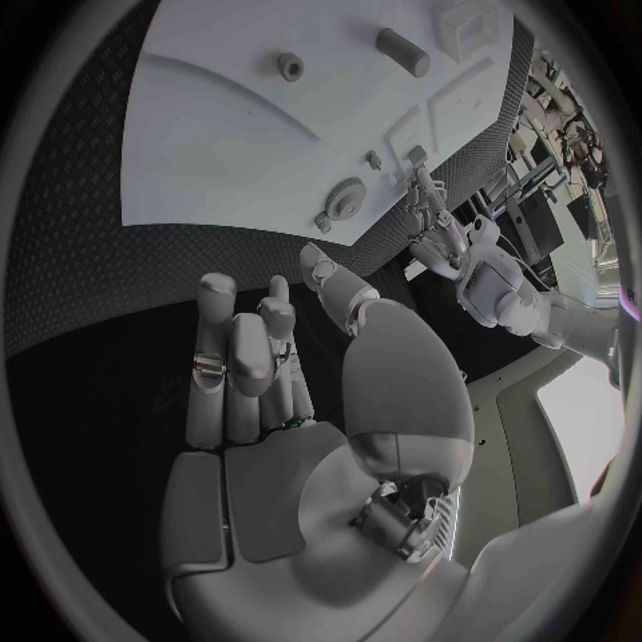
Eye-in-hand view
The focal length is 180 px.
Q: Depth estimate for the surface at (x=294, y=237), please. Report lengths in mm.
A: 261 mm
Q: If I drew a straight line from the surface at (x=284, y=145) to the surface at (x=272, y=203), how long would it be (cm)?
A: 6.0 cm
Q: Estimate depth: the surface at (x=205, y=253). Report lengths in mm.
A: 184 mm
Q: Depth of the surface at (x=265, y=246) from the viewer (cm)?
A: 24.1 cm
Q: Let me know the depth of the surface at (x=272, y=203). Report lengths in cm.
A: 17.7 cm
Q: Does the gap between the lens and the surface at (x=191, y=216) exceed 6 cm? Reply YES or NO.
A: YES
